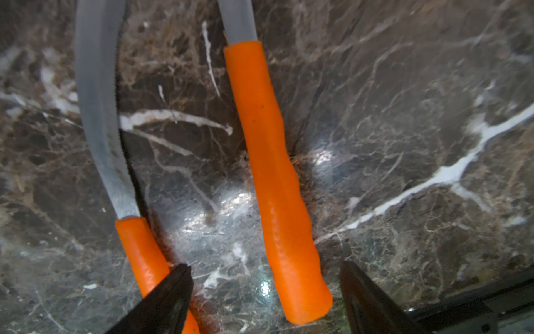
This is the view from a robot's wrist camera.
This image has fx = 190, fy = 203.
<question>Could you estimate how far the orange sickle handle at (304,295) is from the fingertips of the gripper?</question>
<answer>About 2.9 centimetres</answer>
